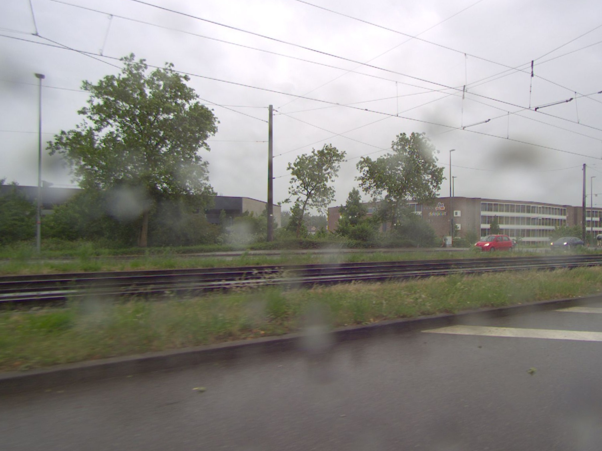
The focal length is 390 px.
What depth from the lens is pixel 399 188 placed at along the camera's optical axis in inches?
1448

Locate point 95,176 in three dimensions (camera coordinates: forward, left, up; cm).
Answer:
(2551, 1285, 299)

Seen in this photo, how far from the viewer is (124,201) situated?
29.2 m

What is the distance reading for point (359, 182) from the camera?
39644 millimetres

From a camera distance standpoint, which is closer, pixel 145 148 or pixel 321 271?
pixel 321 271

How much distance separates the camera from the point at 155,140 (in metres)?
28.5

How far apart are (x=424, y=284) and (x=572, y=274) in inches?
205

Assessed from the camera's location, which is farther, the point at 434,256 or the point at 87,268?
the point at 434,256

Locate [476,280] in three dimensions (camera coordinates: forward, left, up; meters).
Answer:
(8.19, -3.76, -1.13)

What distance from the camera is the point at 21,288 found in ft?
29.3

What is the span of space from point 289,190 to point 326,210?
3.91 meters

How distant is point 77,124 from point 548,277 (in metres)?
31.5

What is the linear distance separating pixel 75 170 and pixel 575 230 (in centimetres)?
7392

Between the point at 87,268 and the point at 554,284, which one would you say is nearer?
the point at 554,284

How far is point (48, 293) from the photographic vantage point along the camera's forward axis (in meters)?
8.26

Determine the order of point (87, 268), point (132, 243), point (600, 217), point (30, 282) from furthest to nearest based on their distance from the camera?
point (600, 217)
point (132, 243)
point (87, 268)
point (30, 282)

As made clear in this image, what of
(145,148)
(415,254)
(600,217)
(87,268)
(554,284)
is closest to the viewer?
(554,284)

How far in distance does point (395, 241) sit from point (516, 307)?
104 ft

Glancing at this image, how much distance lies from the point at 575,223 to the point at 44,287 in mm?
78136

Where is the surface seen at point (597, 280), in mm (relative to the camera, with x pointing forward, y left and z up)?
(9169, -7221, -1277)

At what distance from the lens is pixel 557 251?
22850mm

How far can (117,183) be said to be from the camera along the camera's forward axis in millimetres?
27679

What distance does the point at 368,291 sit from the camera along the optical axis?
739 centimetres
